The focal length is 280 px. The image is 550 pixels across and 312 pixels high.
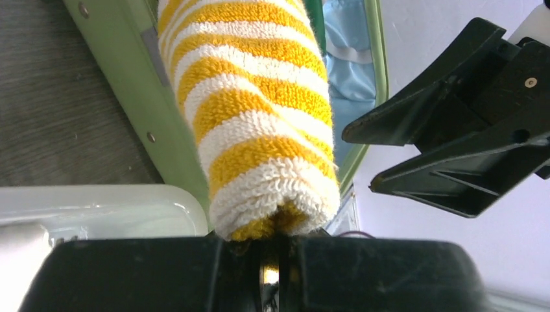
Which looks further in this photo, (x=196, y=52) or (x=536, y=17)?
(x=536, y=17)

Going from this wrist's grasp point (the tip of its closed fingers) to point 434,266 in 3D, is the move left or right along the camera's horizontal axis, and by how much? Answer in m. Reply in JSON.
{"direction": "right", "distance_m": 0.021}

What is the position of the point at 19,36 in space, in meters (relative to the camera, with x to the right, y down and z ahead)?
(-0.178, -0.085, 0.193)

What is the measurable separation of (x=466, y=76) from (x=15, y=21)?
314mm

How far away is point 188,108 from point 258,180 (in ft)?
0.120

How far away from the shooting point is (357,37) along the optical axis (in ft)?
1.550

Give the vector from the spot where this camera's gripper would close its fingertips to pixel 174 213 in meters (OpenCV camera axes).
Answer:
(-0.063, 0.018, 0.033)

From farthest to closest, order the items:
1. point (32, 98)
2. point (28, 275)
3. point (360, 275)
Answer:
1. point (32, 98)
2. point (28, 275)
3. point (360, 275)

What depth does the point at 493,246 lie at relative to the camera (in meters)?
0.580

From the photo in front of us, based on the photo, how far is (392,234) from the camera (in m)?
0.709

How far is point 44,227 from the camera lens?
0.156 meters

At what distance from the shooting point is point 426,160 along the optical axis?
165 mm

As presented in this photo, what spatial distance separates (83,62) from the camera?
22.5cm

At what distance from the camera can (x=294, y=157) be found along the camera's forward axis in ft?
0.247

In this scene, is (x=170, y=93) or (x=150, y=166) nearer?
(x=170, y=93)

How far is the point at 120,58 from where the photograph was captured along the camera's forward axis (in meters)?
0.188

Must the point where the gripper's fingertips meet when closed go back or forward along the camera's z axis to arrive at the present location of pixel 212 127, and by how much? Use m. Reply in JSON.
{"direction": "back", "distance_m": 0.069}

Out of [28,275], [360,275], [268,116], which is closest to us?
[360,275]

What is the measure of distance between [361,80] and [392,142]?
311mm

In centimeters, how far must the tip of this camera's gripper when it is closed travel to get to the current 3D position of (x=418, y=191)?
10.1

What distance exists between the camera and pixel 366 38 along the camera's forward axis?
18.49 inches

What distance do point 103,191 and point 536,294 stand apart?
81.2 centimetres

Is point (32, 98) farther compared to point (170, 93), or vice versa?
point (32, 98)

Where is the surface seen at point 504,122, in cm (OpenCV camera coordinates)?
(12.9, -2.0, 15.6)

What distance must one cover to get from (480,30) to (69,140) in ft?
1.013

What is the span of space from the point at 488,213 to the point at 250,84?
654 millimetres

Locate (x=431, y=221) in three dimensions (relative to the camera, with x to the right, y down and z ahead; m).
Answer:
(0.358, 0.146, 0.635)
